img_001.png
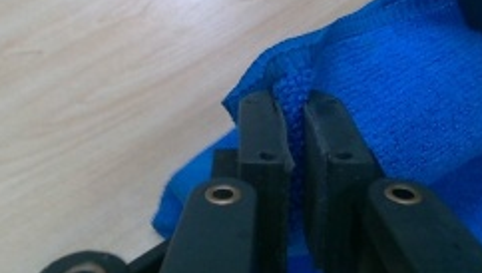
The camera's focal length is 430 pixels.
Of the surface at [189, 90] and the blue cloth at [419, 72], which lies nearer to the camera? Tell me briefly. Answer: The blue cloth at [419, 72] is closest.
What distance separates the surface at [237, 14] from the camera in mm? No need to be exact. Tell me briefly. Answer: Its depth is about 263 mm.
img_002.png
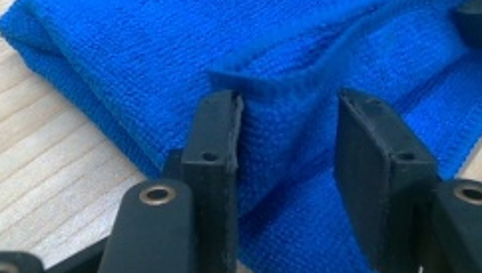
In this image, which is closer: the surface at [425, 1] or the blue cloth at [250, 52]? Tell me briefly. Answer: The blue cloth at [250, 52].
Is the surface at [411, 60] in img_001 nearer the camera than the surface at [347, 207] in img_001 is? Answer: no
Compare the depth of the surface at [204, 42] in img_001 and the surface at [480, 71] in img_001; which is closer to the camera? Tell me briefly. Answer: Looks like the surface at [480, 71] in img_001.
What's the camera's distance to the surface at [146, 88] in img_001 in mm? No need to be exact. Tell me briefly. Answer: I'd estimate 234 mm.
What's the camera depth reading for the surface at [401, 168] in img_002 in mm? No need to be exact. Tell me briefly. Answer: Approximately 72 mm.
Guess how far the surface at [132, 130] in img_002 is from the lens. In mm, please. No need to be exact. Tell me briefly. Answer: 109 mm or so.
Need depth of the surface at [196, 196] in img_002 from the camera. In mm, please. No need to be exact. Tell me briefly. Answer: It's about 74 mm away.
